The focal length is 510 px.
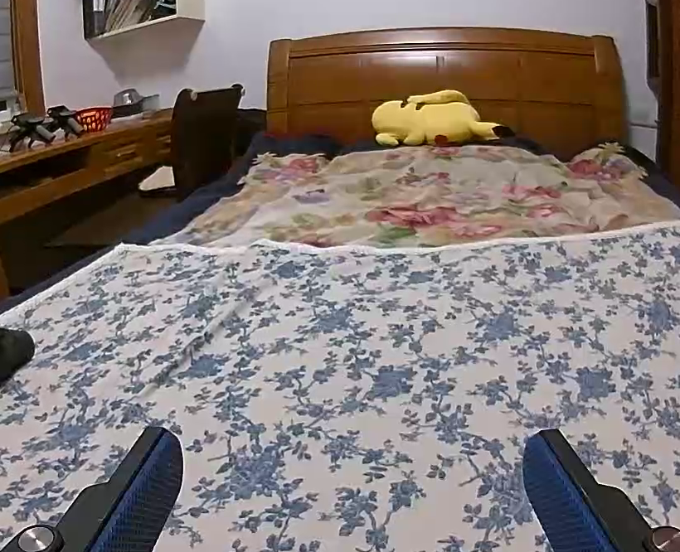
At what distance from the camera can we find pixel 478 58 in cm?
195.5

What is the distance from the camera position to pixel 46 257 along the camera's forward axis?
5.124 ft

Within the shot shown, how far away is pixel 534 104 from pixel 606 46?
456 mm

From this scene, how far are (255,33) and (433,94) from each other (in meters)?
0.884

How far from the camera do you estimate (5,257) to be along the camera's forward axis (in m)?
1.411

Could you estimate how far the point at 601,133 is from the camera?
192.2 cm

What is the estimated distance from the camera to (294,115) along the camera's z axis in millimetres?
2137

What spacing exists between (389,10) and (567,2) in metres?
0.799

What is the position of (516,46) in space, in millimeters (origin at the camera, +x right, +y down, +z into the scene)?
(740, -982, 1919)

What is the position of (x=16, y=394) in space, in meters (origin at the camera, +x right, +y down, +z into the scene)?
(-0.416, 0.148, 0.544)

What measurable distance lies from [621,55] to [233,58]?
178.1 cm

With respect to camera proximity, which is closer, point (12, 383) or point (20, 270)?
point (12, 383)

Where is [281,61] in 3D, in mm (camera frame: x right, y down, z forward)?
(-264, -955, 2120)

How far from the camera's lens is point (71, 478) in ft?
1.335

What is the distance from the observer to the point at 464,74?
6.477 ft

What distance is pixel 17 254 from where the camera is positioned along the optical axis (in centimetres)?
146.6

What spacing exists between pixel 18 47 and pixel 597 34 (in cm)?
253.7

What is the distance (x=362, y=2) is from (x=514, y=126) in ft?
2.831

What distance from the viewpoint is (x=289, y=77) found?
6.964 ft
